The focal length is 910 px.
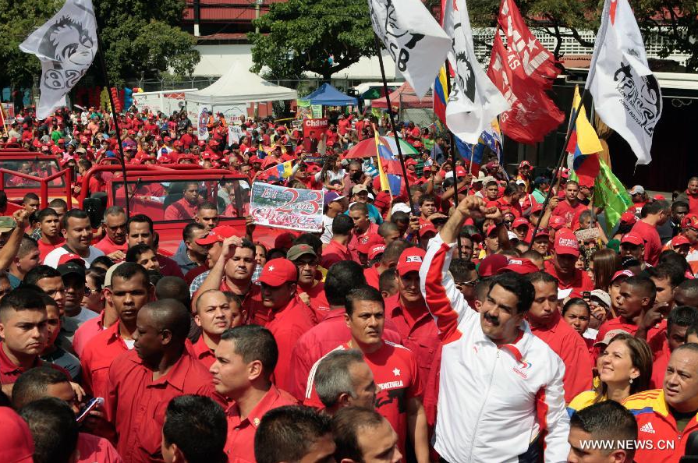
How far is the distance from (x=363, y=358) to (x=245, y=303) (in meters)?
2.45

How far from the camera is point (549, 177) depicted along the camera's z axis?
19.4m

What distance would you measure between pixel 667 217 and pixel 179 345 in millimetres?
8002

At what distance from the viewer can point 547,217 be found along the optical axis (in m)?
10.9

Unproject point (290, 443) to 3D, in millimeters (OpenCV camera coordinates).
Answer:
(-207, 749, 3205)

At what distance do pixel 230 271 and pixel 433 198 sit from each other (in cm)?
516

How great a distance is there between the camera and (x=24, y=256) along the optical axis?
7276 millimetres

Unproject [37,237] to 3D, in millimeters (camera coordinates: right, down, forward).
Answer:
(-3337, 63, 9686)

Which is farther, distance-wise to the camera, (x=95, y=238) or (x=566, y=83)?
(x=566, y=83)

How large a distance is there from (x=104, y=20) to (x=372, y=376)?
51.1 metres

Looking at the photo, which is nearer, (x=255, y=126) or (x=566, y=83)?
(x=566, y=83)

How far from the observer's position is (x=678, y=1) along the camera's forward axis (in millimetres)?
21470

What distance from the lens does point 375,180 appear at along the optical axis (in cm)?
1570

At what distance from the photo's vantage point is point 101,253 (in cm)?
849

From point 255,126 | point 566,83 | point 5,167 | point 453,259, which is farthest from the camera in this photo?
point 255,126

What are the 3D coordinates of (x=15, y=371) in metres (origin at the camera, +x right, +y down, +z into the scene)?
(-1.75, 0.74, 4.77)

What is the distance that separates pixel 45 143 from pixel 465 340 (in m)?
25.4

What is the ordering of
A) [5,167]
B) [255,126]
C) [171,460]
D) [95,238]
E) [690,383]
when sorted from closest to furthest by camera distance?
1. [171,460]
2. [690,383]
3. [95,238]
4. [5,167]
5. [255,126]

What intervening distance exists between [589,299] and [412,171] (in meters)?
10.2

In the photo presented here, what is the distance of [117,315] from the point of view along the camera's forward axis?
569 cm

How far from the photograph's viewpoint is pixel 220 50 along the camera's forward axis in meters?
65.4

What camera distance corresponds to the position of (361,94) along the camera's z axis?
43.8 m
